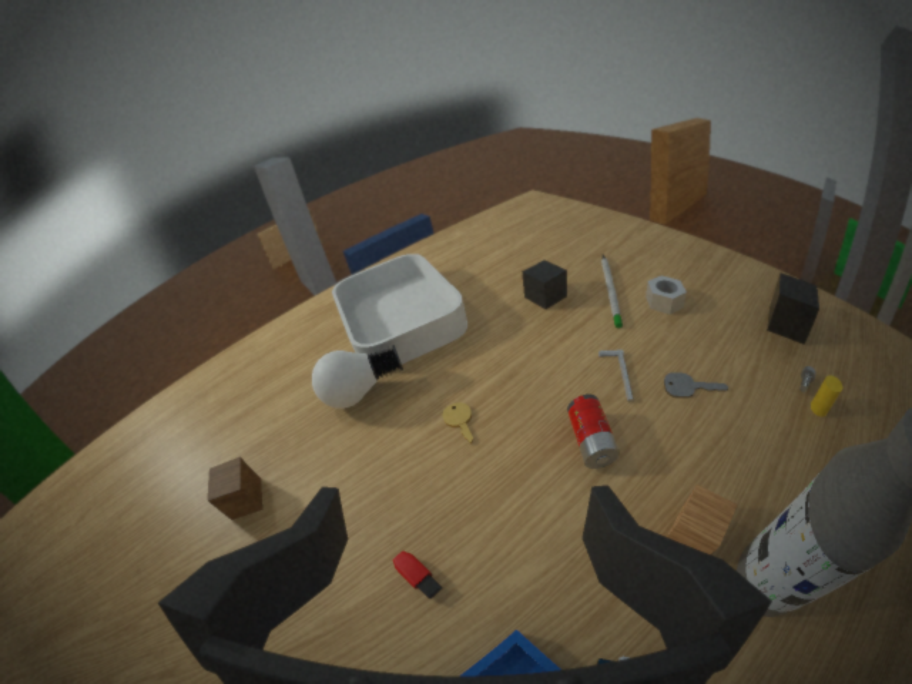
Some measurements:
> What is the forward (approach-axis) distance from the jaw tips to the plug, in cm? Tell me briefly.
It's 7.7 centimeters.
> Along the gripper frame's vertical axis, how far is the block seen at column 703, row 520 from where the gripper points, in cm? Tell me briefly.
6.1 centimeters down in the tool frame.
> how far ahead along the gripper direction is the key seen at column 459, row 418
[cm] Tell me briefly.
The key seen at column 459, row 418: 19.3 centimeters.
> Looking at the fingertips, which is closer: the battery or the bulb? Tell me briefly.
That's the battery.
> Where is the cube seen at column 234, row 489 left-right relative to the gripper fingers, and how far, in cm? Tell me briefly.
Just about 17.6 centimeters to the left.
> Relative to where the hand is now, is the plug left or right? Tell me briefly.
Pretty sure it's left.
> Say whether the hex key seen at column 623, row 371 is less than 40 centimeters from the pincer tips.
Yes.
